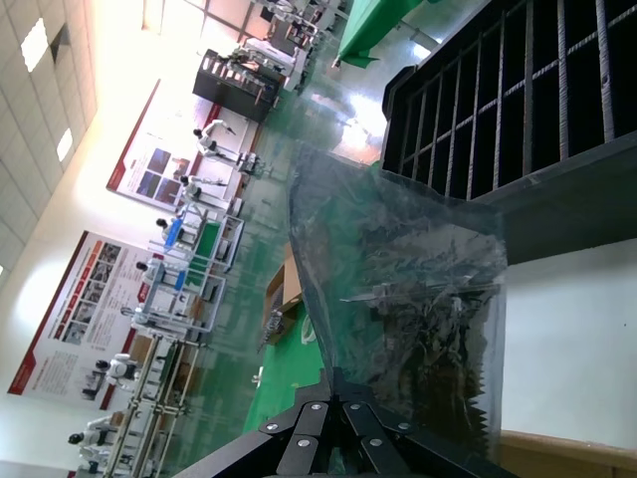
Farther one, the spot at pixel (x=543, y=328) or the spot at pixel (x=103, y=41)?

The spot at pixel (x=103, y=41)

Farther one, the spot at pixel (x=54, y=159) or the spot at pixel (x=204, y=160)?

The spot at pixel (x=204, y=160)

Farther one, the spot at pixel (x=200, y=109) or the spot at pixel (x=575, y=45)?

The spot at pixel (x=200, y=109)

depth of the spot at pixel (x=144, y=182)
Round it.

About 7.6 meters

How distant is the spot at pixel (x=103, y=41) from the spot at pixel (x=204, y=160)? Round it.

About 2.7 meters

